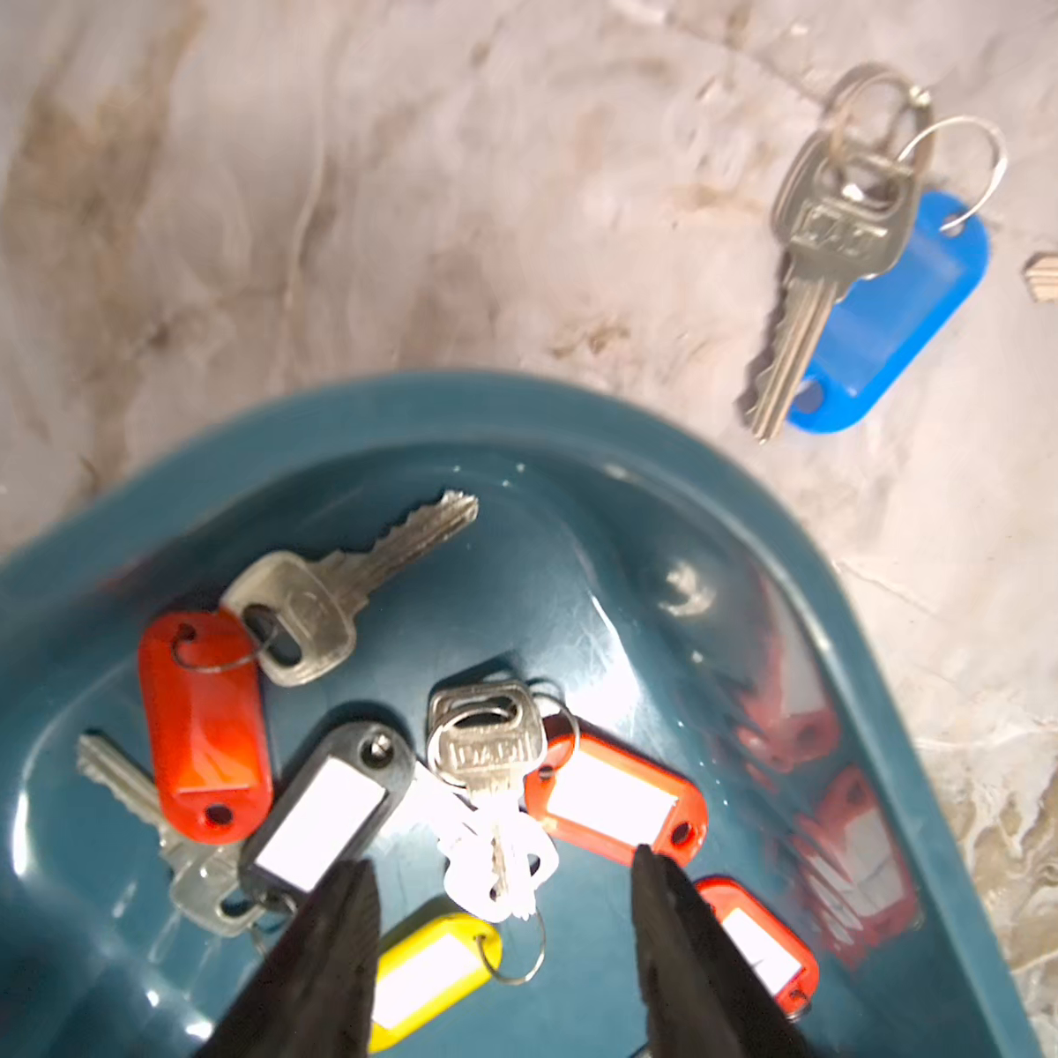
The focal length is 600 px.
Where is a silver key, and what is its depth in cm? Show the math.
Pixel: (316, 597)
Opposite edges: (278, 625), (473, 495)
Size in pixels = √((473 - 278)² + (625 - 495)²) = 234 px
Real size ≈ 4.4 cm
Depth = focal length · real size / size in pixels = 600 · 4.4 / 234 = 11.3 cm
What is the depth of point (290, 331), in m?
0.106
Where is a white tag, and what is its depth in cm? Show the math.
Pixel: (339, 799)
Opposite edges: (283, 879), (358, 772)
Size in pixels = √((358 - 283)² + (879 - 772)²) = 131 px
Real size ≈ 2.7 cm
Depth = focal length · real size / size in pixels = 600 · 2.7 / 131 = 12.4 cm
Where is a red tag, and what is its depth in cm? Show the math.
Pixel: (204, 707)
Opposite edges: (190, 611), (223, 843)
Size in pixels = √((223 - 190)² + (843 - 611)²) = 234 px
Real size ≈ 4.5 cm
Depth = focal length · real size / size in pixels = 600 · 4.5 / 234 = 11.5 cm
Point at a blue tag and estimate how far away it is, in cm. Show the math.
Pixel: (891, 314)
Opposite edges: (850, 291), (922, 348)
Size in pixels = √((922 - 850)² + (348 - 291)²) = 92 px
Real size ≈ 1.8 cm
Depth = focal length · real size / size in pixels = 600 · 1.8 / 92 = 11.7 cm
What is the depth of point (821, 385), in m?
0.119
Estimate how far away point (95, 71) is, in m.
0.092
